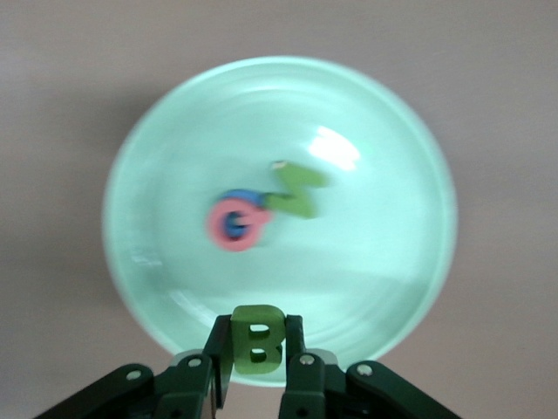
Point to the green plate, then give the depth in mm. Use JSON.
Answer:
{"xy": [384, 288], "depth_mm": 214}

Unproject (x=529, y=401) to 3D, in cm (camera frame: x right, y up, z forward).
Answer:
(18.5, -14.2, 25.0)

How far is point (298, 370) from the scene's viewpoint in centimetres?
11.1

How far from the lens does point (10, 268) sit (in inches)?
8.82

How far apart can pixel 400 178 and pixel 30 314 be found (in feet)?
0.863

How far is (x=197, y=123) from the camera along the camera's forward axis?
0.189 metres

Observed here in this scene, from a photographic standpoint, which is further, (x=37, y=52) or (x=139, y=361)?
(x=139, y=361)

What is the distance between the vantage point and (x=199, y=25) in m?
0.189

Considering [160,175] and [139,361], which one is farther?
[139,361]

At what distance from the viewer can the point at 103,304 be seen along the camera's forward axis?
23.1 cm

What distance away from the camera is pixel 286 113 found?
0.623ft

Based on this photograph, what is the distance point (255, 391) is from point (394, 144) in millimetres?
198

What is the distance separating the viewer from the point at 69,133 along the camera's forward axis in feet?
0.666

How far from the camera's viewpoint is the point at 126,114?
0.658ft

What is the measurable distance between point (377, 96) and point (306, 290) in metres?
0.125

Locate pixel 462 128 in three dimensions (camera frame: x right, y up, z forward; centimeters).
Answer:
(11.0, 5.0, 20.3)

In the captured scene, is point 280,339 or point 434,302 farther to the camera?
point 434,302

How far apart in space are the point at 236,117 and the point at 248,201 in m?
0.048
